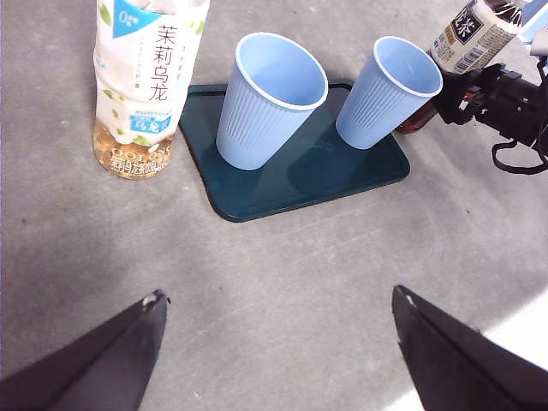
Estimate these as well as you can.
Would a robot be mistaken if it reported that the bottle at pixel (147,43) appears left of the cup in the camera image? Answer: no
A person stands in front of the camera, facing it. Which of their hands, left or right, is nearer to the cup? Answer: left
